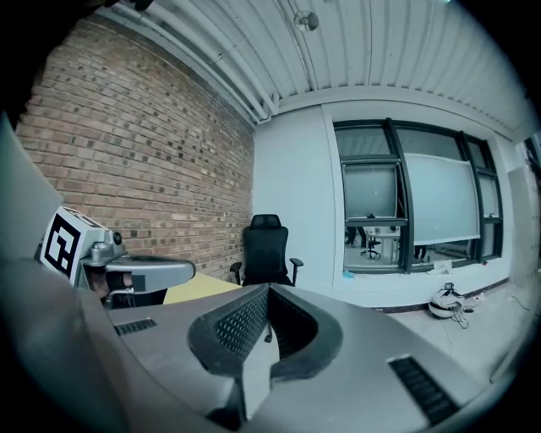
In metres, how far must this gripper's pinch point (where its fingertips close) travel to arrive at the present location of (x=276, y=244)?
1.329

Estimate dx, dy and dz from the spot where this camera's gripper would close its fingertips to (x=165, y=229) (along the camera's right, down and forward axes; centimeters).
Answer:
(-70.7, 0.4, 60.6)

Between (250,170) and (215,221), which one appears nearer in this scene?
(215,221)

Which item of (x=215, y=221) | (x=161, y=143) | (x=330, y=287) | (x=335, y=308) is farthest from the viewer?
(x=330, y=287)

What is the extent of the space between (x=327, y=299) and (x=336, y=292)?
154.2cm

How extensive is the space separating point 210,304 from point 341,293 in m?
1.602

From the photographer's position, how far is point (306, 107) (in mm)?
1439

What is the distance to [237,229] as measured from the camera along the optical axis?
1444mm

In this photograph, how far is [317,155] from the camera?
1.390 meters

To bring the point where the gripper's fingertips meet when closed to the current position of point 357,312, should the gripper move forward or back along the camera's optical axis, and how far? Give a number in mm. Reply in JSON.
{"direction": "back", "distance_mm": 48}

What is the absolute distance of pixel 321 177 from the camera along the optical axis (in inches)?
53.95

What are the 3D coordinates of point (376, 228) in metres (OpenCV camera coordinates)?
(1.425, 0.102, 1.436)

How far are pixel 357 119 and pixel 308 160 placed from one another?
1173 mm

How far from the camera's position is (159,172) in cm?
65.6

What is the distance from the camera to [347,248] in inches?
62.40

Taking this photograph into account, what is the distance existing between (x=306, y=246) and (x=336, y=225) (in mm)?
405

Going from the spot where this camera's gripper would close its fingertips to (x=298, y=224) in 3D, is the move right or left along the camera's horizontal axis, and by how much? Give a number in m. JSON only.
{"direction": "right", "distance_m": 0.328}

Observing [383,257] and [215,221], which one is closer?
[215,221]

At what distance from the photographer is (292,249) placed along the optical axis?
1479 millimetres

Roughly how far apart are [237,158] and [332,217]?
50.98 inches

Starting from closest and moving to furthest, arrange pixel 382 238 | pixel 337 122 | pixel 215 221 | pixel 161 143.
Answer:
pixel 161 143, pixel 215 221, pixel 382 238, pixel 337 122

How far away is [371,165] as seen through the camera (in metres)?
1.398

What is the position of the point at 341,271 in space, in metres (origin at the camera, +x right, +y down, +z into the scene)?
(0.771, 0.553, 1.234)

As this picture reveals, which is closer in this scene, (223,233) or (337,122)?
(223,233)

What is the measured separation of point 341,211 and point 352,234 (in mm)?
536

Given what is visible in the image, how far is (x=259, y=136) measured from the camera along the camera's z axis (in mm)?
1735
